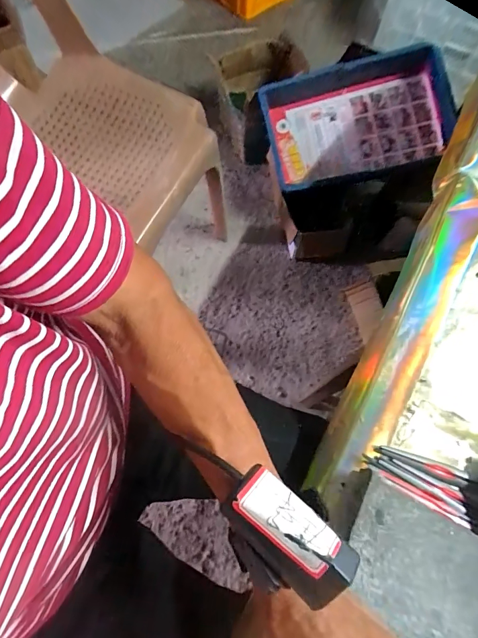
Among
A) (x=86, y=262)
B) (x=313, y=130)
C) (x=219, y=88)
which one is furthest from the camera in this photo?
(x=219, y=88)

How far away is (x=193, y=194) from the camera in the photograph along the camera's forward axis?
1074 mm

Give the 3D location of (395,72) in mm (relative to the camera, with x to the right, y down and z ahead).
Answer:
(375, -590, 893)

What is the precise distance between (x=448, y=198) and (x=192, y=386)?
17.27 inches

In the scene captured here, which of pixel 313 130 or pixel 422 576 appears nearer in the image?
pixel 422 576

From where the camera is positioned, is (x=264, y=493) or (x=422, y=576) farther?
(x=422, y=576)

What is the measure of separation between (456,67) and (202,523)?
1.43 meters

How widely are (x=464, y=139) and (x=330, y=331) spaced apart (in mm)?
523

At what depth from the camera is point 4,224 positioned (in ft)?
0.53

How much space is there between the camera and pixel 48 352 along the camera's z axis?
8.62 inches

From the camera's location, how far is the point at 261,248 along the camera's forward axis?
1035 millimetres

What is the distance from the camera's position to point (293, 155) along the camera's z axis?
3.062ft

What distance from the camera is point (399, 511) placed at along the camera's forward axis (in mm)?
291

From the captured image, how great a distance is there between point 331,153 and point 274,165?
169mm

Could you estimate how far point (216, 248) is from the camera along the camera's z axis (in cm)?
103.2

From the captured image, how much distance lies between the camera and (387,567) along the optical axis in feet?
0.91

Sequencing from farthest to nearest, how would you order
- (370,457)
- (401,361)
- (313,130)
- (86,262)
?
(313,130) → (401,361) → (370,457) → (86,262)

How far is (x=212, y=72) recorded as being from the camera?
1.05 meters

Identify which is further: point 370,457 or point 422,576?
point 370,457

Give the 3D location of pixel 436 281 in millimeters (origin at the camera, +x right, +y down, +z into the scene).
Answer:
(236, -45, 447)

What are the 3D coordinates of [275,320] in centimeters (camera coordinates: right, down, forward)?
(9.4, 0.4, 96.1)

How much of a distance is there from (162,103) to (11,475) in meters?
0.64

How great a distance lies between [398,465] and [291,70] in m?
1.06
